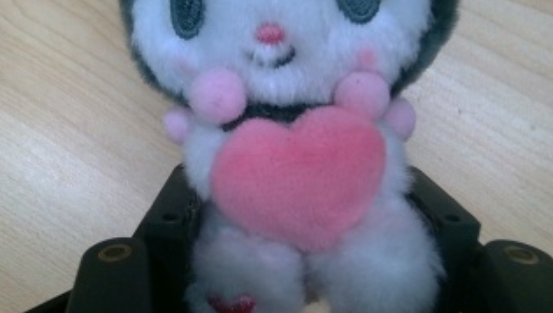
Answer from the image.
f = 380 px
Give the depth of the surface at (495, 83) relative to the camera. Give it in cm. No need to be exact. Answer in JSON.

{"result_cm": 17}

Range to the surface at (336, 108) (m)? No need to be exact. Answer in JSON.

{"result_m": 0.06}

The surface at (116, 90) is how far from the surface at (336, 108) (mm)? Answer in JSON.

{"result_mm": 136}

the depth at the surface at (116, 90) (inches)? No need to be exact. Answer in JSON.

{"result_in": 7}

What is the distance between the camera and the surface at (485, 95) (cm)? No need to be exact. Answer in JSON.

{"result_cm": 17}

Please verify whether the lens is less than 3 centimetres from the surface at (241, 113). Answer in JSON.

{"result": false}

